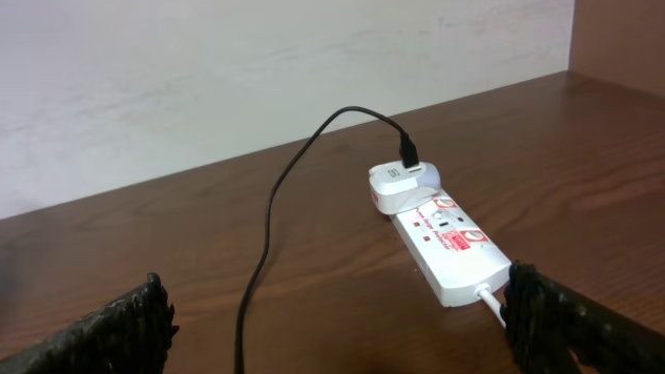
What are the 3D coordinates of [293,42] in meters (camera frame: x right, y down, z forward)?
(-0.062, -0.231, 0.542)

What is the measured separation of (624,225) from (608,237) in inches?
0.99

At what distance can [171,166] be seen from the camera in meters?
0.603

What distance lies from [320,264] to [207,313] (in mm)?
117

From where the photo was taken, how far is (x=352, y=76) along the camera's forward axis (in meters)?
0.586

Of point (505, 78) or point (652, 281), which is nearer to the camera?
point (652, 281)

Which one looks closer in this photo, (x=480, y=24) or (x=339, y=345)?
(x=339, y=345)

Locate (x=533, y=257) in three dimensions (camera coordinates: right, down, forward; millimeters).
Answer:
(175, 62, 297)

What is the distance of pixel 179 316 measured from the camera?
323mm

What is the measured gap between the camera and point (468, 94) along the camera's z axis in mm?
642

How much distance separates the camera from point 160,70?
0.524m

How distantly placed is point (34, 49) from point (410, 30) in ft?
1.871

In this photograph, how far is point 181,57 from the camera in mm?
520

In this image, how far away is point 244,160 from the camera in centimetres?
59.6

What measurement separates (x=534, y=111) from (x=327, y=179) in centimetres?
34.4

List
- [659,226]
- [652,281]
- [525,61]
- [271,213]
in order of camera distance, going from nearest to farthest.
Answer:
1. [652,281]
2. [659,226]
3. [271,213]
4. [525,61]

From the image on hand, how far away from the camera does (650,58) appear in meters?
0.492

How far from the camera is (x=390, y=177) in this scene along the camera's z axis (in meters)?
0.363

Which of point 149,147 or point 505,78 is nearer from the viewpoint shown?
point 149,147

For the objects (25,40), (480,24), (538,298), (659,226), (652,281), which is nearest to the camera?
(538,298)

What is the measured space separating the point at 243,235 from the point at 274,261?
0.228 feet

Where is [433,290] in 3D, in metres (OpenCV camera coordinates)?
(0.085, 0.088, 0.289)

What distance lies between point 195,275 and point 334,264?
15.4 centimetres
